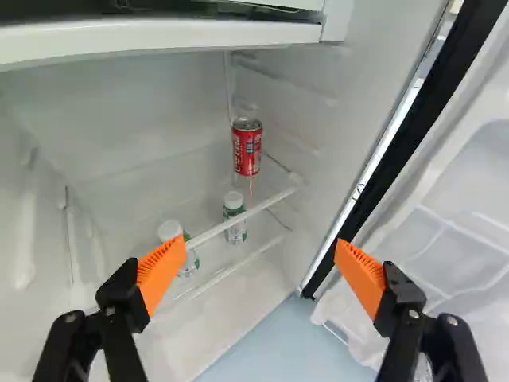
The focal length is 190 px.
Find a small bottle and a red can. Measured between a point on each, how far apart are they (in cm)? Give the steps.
Small bottle: at (170, 228), depth ≈ 33.2 cm
Red can: at (246, 129), depth ≈ 33.4 cm
Offset in the image plane ≈ 22.0 cm
Depth offset = 33.4 - 33.2 = 0.2 cm
Straight-line distance = √(offset in the image plane² + depth offset²) = √(22.0² + 0.2²) = 22.0 cm
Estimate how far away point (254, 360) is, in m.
0.482
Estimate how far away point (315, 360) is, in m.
0.492
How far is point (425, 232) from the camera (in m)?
0.218
